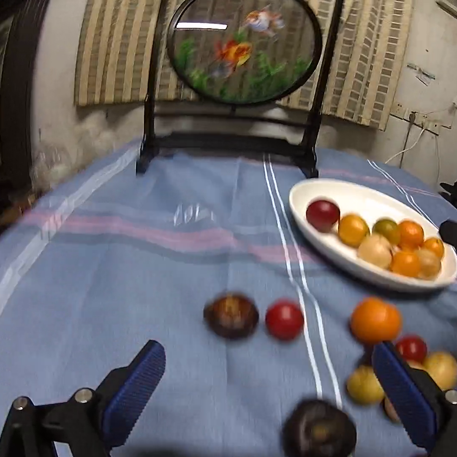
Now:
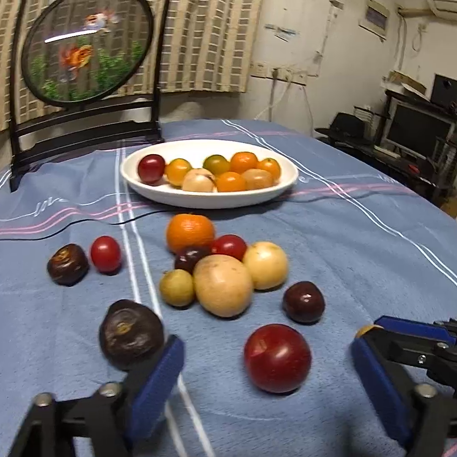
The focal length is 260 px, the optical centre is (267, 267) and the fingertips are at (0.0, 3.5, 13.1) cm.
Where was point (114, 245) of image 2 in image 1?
[298, 316]
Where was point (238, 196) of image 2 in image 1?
[414, 283]
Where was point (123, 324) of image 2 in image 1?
[322, 428]
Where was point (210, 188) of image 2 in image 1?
[387, 264]
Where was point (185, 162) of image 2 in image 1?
[361, 221]
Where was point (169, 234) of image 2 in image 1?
[357, 317]
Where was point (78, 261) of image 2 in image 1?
[250, 318]
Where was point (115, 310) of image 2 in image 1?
[311, 409]
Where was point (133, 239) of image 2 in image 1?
[309, 305]
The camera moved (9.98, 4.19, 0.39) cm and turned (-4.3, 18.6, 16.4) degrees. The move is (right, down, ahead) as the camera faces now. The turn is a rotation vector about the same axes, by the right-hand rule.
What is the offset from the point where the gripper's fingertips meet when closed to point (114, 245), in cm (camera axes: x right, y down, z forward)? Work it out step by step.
In image 1: (298, 316)
Lens distortion: too large to triangulate
Depth ≈ 19.3 cm
Right of the camera ≈ -13.1 cm
Down from the camera ≈ -1.9 cm
From the fingertips = (right, down, depth) - fingertips = (-13.1, -1.9, 19.3) - (0.0, 3.5, 13.1) = (-13.1, -5.4, 6.2) cm
Would closing now pinch that exact spot? no
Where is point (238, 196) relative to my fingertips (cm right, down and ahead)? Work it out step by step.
In image 1: (414, 283)
Lens distortion: too large to triangulate
Depth ≈ 26.6 cm
Right of the camera ≈ -3.2 cm
Down from the camera ≈ -7.5 cm
From the fingertips = (right, down, depth) - fingertips = (-3.2, -7.5, 26.6) - (0.0, 3.5, 13.1) = (-3.2, -11.0, 13.5) cm
Would closing now pinch that exact spot? no
